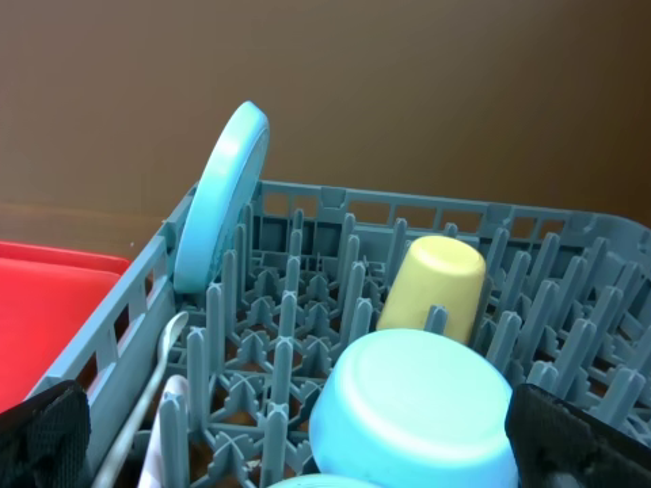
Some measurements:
**What's the z-distance of the spot at pixel (516, 183) from the camera, in cm?**
62.6 centimetres

**If you measured straight from the spot at pixel (529, 118) to the spot at pixel (12, 199) with a ruler, what would you get, in cm?**
72.7 centimetres

**Please estimate how far the spot at pixel (575, 370) lies from the spot at pixel (436, 110). Measure in cm.**
36.1 centimetres

**Which has the larger depth value, the spot at pixel (176, 100) or the spot at pixel (575, 370)?**
the spot at pixel (176, 100)

**what is distance of the spot at pixel (338, 374) to the camera
Measure in cm.**
24.3 centimetres

**Is the spot at pixel (529, 118) less than 38 centimetres away from where the picture was taken?**
no

